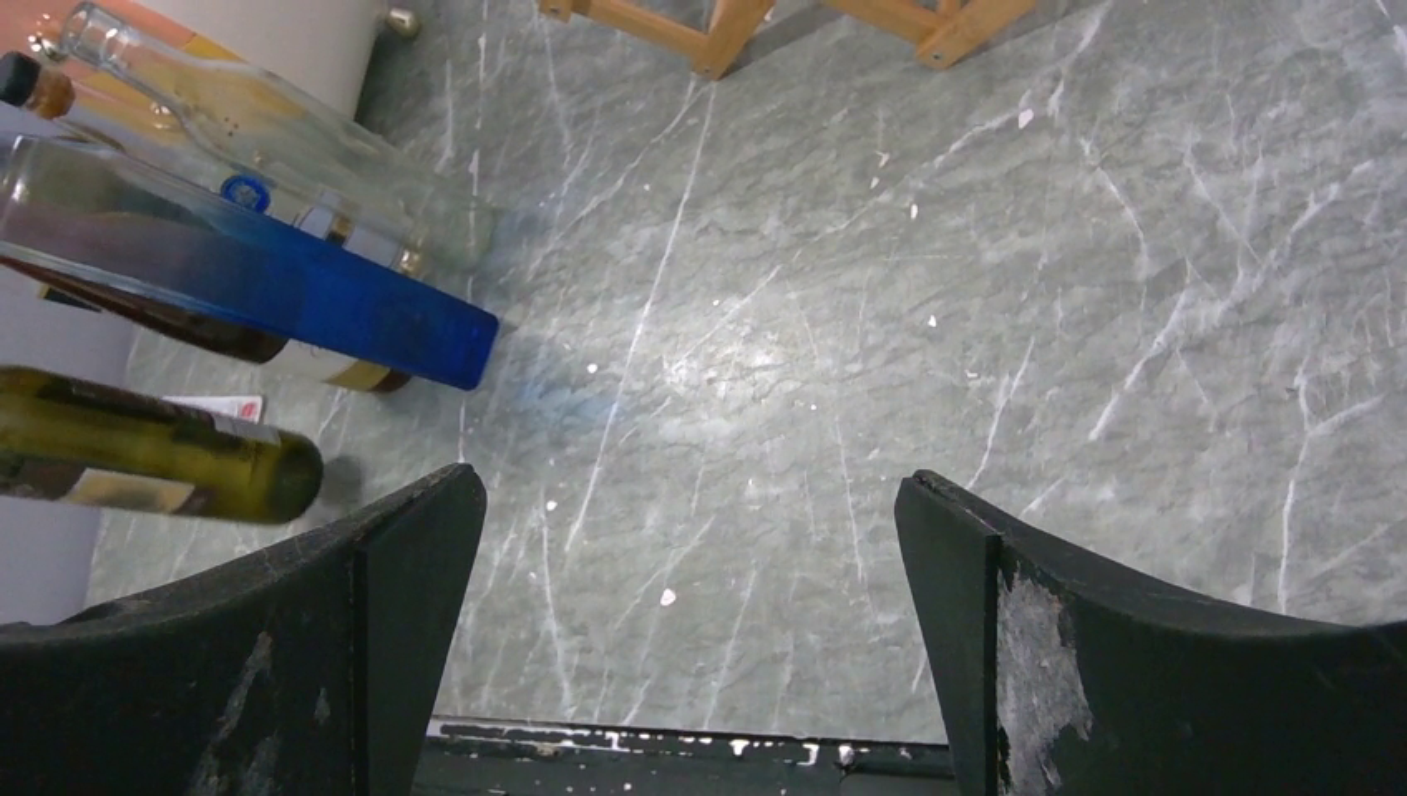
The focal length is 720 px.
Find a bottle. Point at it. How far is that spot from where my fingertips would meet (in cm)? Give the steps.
Where the fingertips would meet: pixel (688, 485), depth ~ 14.9 cm
Bottle: pixel (115, 448), depth ~ 42.8 cm
Forward = object depth - fingertip depth = 42.8 - 14.9 = 27.9 cm
Right of the fingertips ~ -35.6 cm
Down from the fingertips ~ 1.4 cm
Total distance = sqrt(forward**2 + right**2 + down**2) = sqrt(27.9**2 + (-35.6)**2 + 1.4**2) = 45.3 cm
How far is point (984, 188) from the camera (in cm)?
39.0
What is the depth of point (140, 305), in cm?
41.1
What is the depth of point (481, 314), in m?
0.518
